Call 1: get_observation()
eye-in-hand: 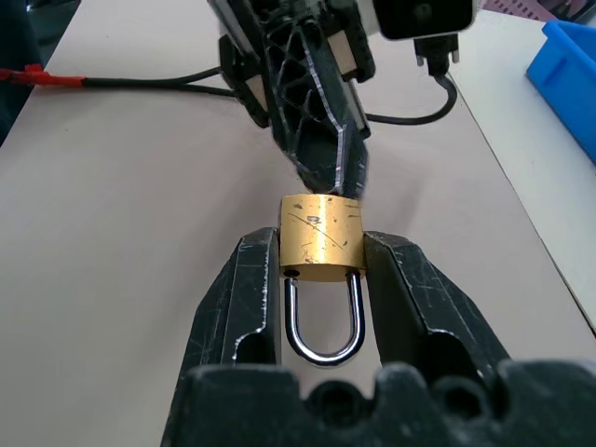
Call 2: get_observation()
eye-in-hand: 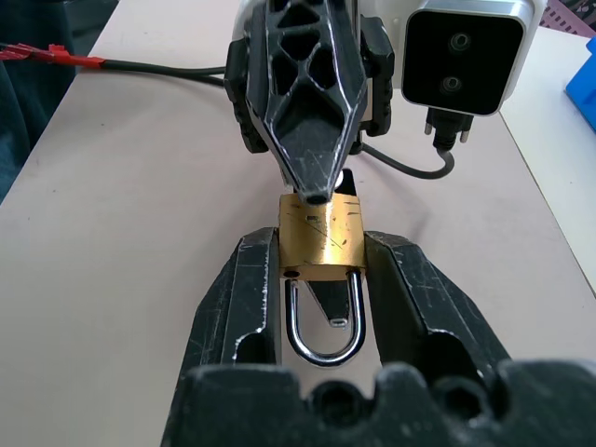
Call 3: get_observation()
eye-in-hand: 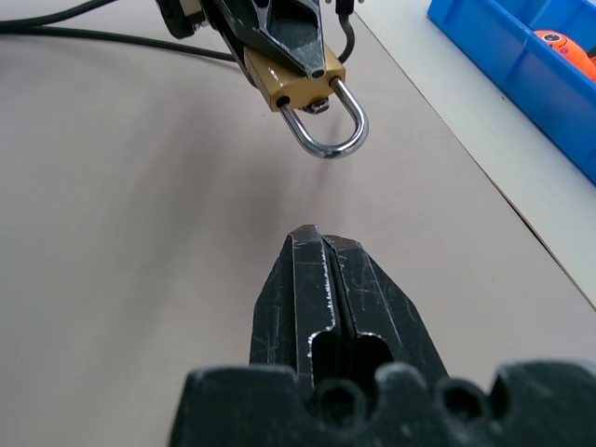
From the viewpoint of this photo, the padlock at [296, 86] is 5 in away.
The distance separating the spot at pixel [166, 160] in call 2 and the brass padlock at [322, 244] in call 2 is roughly 7 in.
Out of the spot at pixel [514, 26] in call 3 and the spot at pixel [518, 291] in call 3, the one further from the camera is the spot at pixel [514, 26] in call 3.
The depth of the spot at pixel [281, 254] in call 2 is 4 in.
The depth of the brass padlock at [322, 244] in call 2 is 4 in.
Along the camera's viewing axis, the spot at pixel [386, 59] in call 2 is 5 in out.
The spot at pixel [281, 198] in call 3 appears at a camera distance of 9 in.
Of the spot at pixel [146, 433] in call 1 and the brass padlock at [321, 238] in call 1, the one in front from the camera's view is the brass padlock at [321, 238] in call 1.
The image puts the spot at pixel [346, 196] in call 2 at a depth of 4 in.
